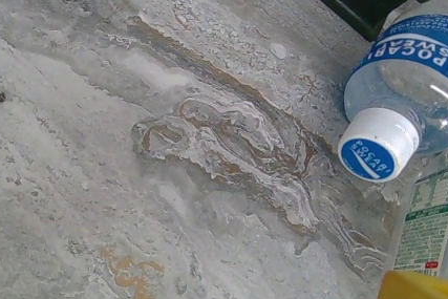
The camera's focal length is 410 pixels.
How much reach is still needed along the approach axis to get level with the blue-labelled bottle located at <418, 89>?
roughly 11.7 cm
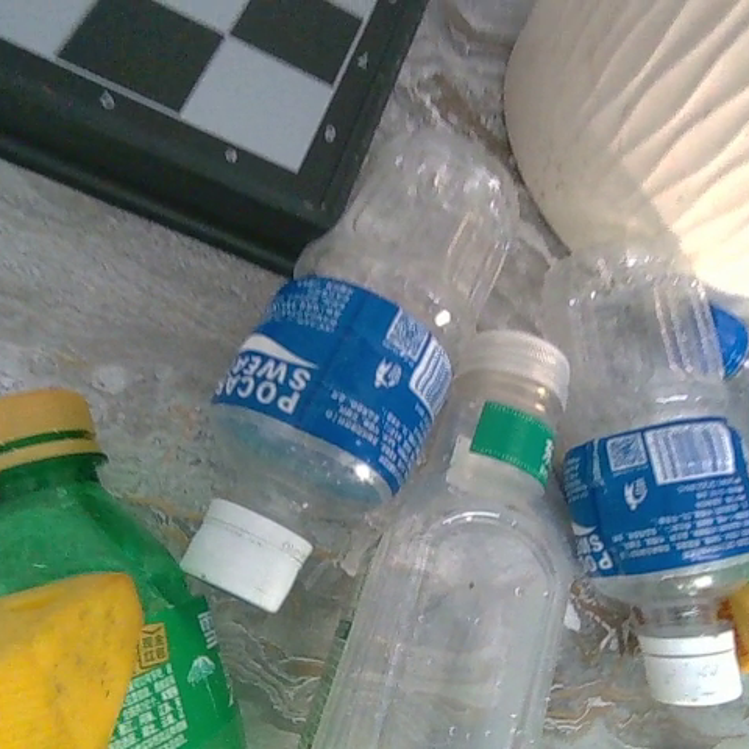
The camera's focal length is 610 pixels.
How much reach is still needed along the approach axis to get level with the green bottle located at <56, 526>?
roughly 4.5 cm
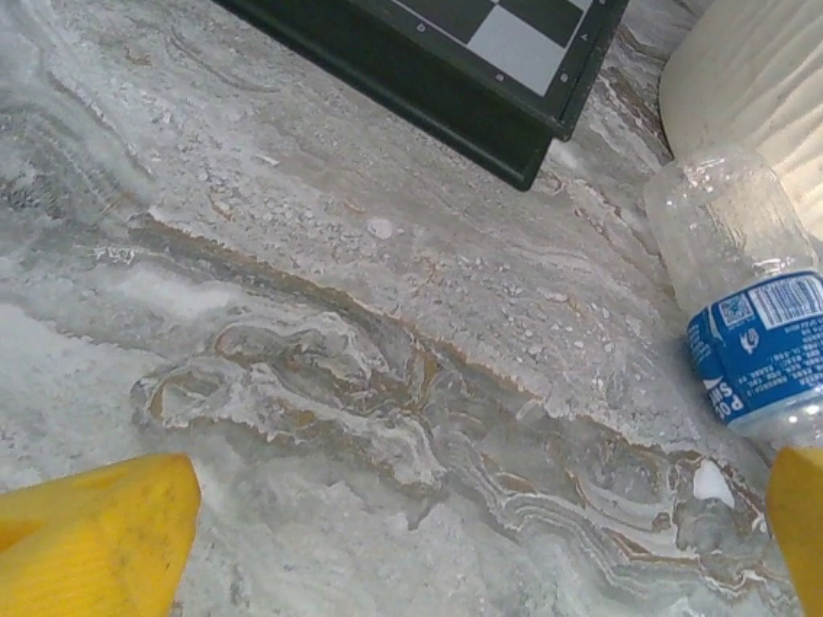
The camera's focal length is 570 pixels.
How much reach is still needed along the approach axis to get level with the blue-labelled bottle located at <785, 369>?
roughly 11.4 cm
